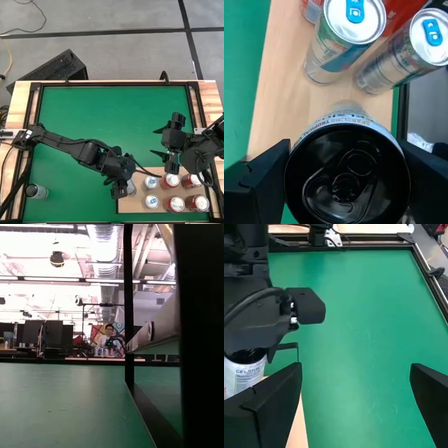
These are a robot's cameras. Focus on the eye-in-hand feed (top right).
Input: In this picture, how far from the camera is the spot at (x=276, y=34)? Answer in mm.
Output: 276 millimeters
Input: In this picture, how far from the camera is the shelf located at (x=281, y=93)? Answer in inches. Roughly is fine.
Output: 11 inches
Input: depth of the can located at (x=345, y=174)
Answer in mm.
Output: 91 millimeters
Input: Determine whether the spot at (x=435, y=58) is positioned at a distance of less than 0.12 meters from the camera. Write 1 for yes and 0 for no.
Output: 0
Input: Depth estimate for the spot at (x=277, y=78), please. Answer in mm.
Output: 276 millimeters
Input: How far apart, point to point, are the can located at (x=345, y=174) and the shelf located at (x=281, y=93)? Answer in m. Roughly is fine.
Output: 0.21 meters
